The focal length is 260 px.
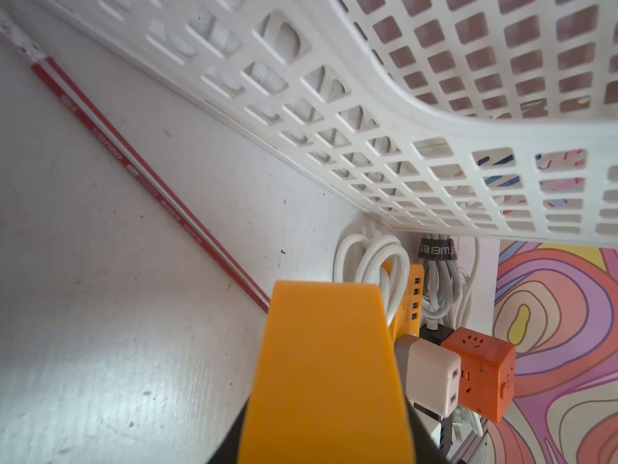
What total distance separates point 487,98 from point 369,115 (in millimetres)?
119

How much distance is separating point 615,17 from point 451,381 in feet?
0.71

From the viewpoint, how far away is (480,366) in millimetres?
255

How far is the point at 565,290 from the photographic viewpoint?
53.3 centimetres

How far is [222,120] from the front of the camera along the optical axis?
13.8 centimetres

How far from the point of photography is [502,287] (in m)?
0.62

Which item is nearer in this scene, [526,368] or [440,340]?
[440,340]

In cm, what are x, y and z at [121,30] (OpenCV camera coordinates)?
(-6.9, -7.0, 9.8)

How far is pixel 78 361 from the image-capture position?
107 millimetres

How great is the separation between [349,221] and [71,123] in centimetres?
16.8

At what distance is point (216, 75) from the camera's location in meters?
0.11

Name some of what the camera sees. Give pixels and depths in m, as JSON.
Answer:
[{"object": "strip", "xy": [408, 308], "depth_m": 0.231}]

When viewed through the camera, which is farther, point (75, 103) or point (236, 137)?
point (236, 137)

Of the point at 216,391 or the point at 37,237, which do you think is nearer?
the point at 37,237

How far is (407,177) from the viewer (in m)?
0.14

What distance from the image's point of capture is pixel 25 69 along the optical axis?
0.09 meters

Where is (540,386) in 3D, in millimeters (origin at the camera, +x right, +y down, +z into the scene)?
(514, 320, 545)

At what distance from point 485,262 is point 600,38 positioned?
18.03 inches
